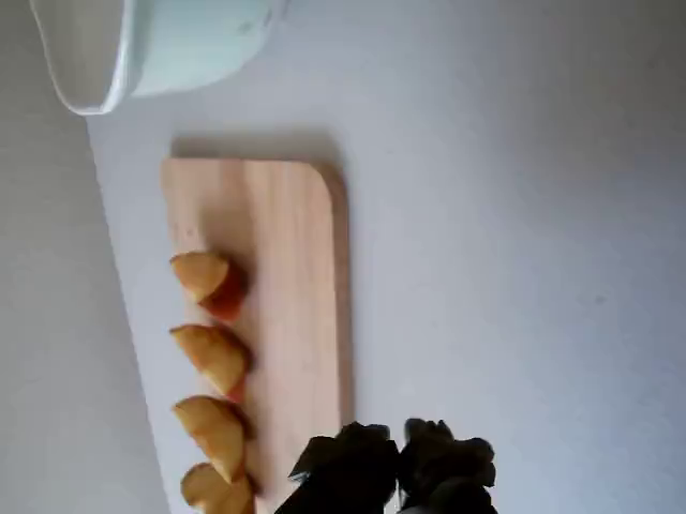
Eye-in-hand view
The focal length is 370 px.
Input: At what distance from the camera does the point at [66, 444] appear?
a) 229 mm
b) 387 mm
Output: b
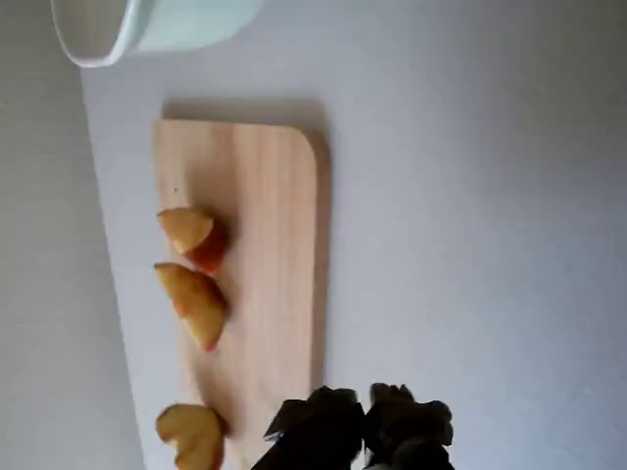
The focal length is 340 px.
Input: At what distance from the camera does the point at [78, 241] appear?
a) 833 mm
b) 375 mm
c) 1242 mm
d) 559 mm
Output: b
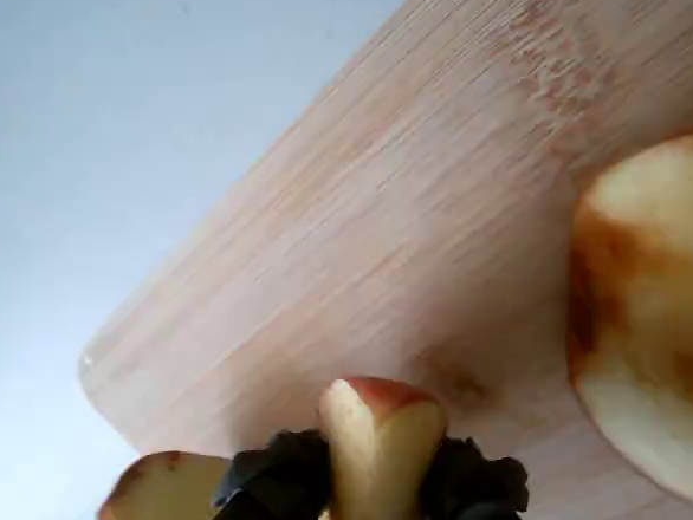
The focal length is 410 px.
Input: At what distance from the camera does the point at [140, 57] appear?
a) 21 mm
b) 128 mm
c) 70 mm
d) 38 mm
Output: b
